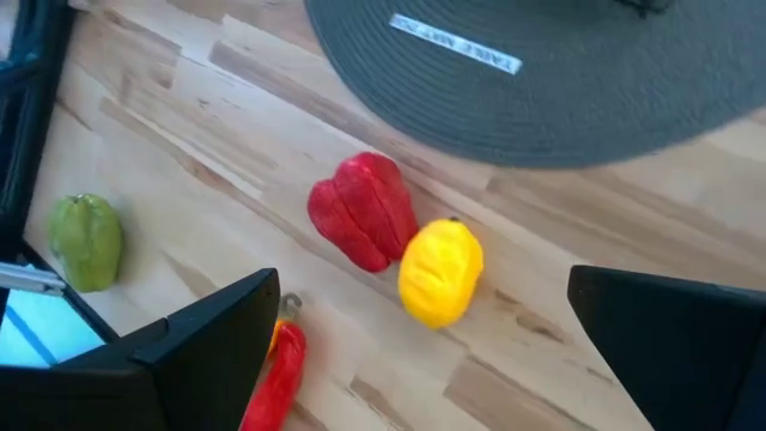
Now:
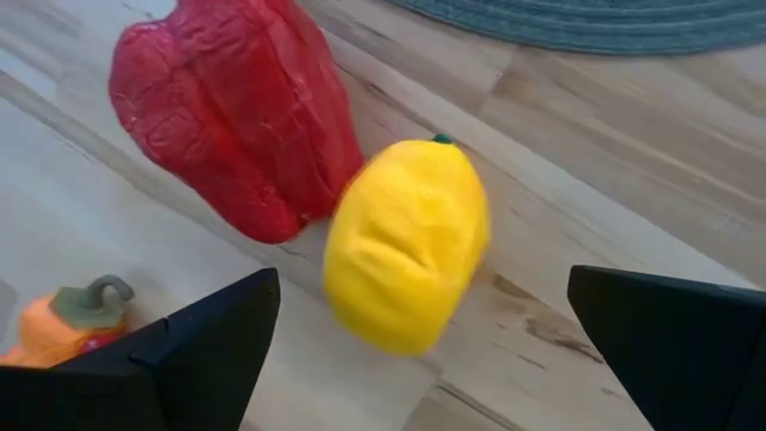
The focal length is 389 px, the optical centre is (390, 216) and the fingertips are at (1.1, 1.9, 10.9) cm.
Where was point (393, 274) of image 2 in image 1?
[428, 284]
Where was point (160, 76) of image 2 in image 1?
[329, 202]
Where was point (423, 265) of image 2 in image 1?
[442, 280]
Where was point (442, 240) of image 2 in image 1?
[451, 268]
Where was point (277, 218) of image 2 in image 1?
[376, 260]
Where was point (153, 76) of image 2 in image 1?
[326, 202]
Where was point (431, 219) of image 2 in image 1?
[445, 259]
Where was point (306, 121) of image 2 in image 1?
[388, 217]
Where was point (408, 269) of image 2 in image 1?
[435, 282]
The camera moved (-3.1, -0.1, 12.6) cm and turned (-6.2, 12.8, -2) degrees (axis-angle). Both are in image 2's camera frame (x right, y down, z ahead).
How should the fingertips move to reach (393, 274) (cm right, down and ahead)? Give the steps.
In image 1: (428, 284)
Lens distortion: small
Without the rotation = (428, 284) rotated by (6.2, -12.8, 2) degrees = (339, 241)
Parallax in x = 339 - 393 = -54 px
Pixels from centre = 339 - 390 = -51 px
Depth = (focal length * move right - pixels from centre * move ahead) / parallax = (389 * (-3.1) - (-51) * 12.6) / (-54) = (-1205.9 - (-642.6)) / (-54) = -563.3 / (-54) = 10.4 cm
Right of the camera = (x - centre x) * depth / focal length = (393 - 390) * 10.4 / 389 = 0.1 cm
Down from the camera = (y - centre y) * depth / focal length = (274 - 216) * 10.4 / 389 = 1.6 cm
From the fingertips = (right, down, depth) - fingertips = (0.1, 1.6, 10.4) - (1.1, 1.9, 10.9) = (-1.0, -0.3, -0.5) cm
Between the fingers? yes
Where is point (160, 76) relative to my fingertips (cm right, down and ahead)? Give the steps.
In image 1: (329, 202)
Lens distortion: small
Without the rotation = (329, 202) rotated by (6.2, -12.8, 2) degrees = (235, 153)
Parallax in y = 153 - 76 = 77 px
Pixels from centre = 153 - 216 = -63 px
Depth = (focal length * move down - pixels from centre * move ahead) / parallax = (389 * (-0.1) - (-63) * 12.6) / 77 = (-38.9 - (-793.8)) / 77 = 754.9 / 77 = 9.8 cm
Right of the camera = (x - centre x) * depth / focal length = (160 - 390) * 9.8 / 389 = -5.8 cm
Down from the camera = (y - centre y) * depth / focal length = (76 - 216) * 9.8 / 389 = -3.5 cm
From the fingertips = (right, down, depth) - fingertips = (-5.8, -3.5, 9.8) - (1.1, 1.9, 10.9) = (-6.9, -5.4, -1.1) cm
Between the fingers? no
